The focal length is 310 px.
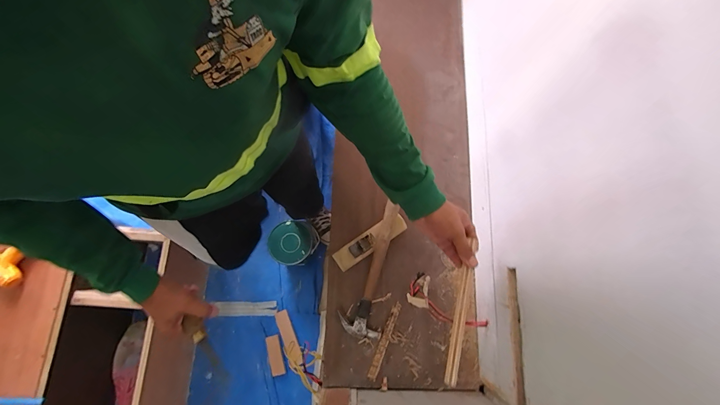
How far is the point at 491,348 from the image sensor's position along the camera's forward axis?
641 mm

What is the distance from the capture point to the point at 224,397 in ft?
4.198

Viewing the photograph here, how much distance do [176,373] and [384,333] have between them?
0.941 m

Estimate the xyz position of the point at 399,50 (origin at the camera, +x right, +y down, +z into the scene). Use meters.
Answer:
(0.109, -0.418, 0.854)

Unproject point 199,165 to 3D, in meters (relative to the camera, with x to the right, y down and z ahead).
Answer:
(-0.173, -0.040, 0.336)

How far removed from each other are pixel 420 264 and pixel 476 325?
174 mm

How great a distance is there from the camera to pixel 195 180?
14.26 inches

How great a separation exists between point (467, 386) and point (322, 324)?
2.430 ft

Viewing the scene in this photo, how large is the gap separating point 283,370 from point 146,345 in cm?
51.6

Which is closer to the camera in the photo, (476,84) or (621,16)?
(621,16)

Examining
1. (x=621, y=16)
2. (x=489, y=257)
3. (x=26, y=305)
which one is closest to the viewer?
(x=621, y=16)

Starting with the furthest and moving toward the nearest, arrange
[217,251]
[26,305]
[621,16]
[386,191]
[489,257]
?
1. [26,305]
2. [217,251]
3. [489,257]
4. [386,191]
5. [621,16]

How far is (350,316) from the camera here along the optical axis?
2.308 feet

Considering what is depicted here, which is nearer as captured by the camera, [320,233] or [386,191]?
[386,191]

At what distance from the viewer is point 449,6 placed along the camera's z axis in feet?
2.884

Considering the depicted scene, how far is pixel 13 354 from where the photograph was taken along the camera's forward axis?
38.24 inches

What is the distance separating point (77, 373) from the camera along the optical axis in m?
1.070

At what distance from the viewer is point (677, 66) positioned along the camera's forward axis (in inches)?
11.51

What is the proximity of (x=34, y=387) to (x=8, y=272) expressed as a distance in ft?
1.183

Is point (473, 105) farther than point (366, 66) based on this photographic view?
Yes

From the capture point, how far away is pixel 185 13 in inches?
7.72

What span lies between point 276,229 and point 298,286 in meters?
0.309

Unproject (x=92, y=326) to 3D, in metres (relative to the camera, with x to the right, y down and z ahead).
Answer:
(-0.954, 0.443, 1.110)
